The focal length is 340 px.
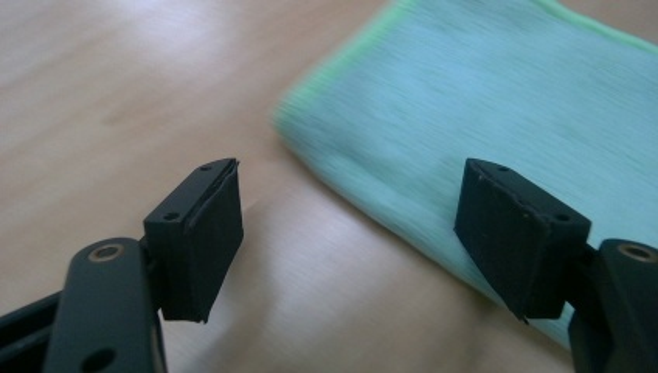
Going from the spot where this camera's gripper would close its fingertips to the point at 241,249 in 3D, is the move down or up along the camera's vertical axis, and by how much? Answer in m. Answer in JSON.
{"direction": "down", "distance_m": 0.025}

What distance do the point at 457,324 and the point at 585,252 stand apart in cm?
4.3

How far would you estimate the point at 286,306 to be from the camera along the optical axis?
0.10 metres

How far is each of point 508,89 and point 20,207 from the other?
0.607 ft

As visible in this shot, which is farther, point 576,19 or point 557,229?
point 576,19

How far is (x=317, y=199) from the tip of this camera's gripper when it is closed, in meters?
0.01

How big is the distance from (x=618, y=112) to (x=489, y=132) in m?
0.05

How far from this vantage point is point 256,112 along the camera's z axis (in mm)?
131

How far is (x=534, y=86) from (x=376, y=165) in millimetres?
76

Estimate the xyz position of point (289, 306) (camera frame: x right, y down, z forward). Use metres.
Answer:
(-0.012, 0.036, 0.101)

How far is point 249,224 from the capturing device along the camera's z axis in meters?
0.11

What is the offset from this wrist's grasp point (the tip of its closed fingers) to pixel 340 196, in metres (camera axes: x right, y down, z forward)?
(-0.001, 0.008, 0.008)

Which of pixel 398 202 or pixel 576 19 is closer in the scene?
pixel 398 202

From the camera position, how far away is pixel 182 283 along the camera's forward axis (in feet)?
0.23

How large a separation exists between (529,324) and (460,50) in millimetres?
109

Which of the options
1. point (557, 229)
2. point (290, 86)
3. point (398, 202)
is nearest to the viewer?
point (557, 229)

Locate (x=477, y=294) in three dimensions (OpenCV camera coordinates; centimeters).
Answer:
(4.5, 3.3, 10.2)

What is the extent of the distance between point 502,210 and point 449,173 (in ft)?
0.14

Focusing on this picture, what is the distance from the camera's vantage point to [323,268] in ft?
0.35

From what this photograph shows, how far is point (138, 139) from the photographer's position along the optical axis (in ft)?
0.41

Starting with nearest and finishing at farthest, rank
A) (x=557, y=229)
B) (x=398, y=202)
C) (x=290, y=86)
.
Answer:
(x=557, y=229)
(x=398, y=202)
(x=290, y=86)

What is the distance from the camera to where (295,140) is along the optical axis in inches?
4.87

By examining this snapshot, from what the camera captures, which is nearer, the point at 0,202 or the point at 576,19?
the point at 0,202

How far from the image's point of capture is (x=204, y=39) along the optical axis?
0.15 metres

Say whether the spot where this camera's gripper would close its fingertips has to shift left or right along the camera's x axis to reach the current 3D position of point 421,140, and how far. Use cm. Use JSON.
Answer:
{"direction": "right", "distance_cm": 2.9}

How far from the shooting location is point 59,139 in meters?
0.13

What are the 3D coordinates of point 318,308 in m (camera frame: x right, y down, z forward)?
(-0.003, 0.036, 0.100)
